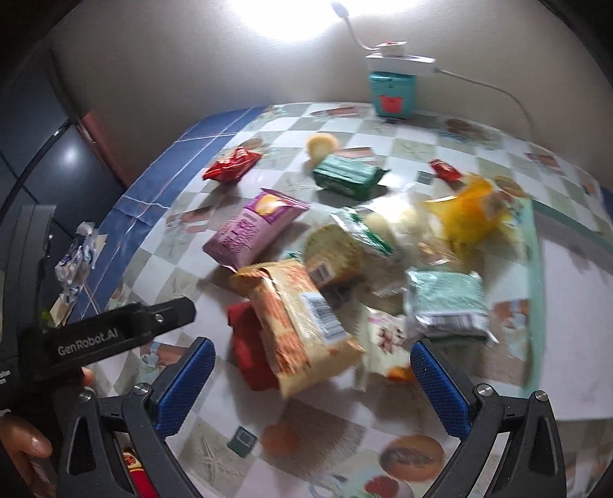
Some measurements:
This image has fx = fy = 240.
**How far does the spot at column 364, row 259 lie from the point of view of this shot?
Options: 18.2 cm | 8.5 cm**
18.2 cm

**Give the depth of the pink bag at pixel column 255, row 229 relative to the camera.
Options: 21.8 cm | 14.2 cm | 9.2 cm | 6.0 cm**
21.8 cm

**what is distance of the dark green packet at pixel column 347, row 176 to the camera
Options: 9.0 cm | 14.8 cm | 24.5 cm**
24.5 cm

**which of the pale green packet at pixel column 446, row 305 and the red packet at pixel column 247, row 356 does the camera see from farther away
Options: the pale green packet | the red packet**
the red packet

